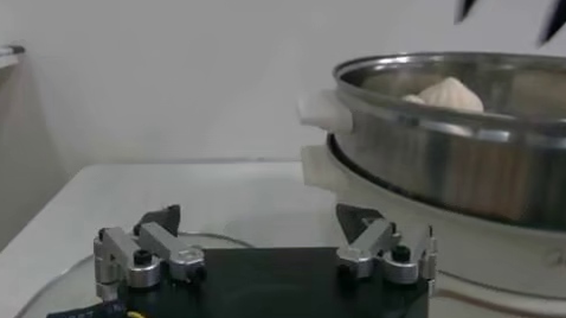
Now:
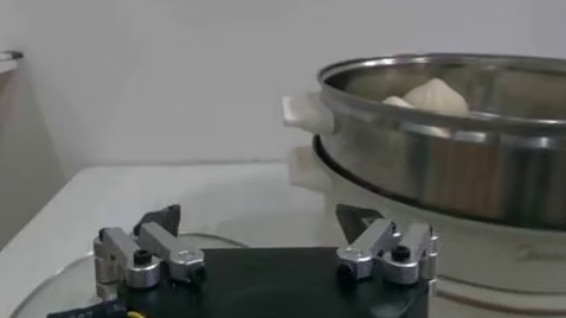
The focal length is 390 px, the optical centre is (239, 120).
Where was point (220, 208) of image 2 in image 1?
[226, 206]
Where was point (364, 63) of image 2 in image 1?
[379, 60]
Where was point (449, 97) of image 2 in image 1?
[464, 97]
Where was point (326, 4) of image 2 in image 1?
[333, 0]
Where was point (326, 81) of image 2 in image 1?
[342, 77]
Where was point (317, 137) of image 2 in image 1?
[332, 135]
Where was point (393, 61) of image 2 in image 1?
[409, 59]
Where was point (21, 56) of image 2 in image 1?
[23, 50]
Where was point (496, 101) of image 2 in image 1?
[514, 101]
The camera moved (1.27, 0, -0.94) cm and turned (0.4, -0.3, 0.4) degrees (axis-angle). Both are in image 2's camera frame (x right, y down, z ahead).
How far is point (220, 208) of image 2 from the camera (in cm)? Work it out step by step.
In image 1: (226, 206)
Lens distortion: small
With the camera's turn undone = (226, 206) rotated by (-0.4, 0.3, -0.4) degrees = (229, 209)
Disparity in x = 229 - 220 = 9 px, too small to triangulate
Estimated depth ~ 58.0 cm
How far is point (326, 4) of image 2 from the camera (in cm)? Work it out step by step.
In image 1: (333, 0)
Lens distortion: small
With the camera's turn undone = (333, 0) rotated by (-0.4, 0.3, -0.4) degrees = (334, 2)
Disparity in x = 334 - 326 = 8 px, too small to triangulate
Estimated depth ~ 64.3 cm
